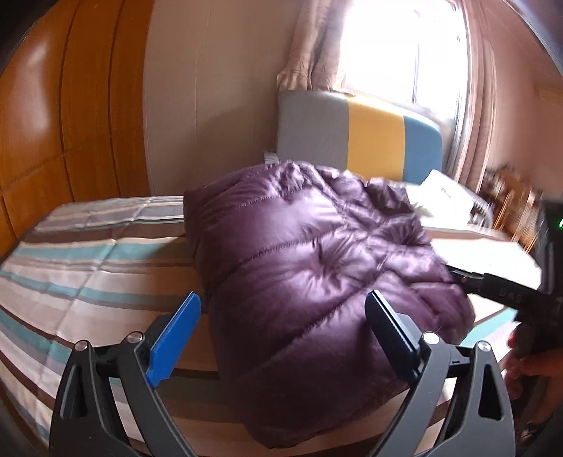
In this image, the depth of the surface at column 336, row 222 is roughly 19 cm.
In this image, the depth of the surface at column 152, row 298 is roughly 23 cm.
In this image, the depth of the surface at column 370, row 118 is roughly 98 cm.
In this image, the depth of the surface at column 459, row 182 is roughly 125 cm.
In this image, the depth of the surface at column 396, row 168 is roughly 108 cm.
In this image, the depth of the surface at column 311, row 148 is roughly 102 cm.
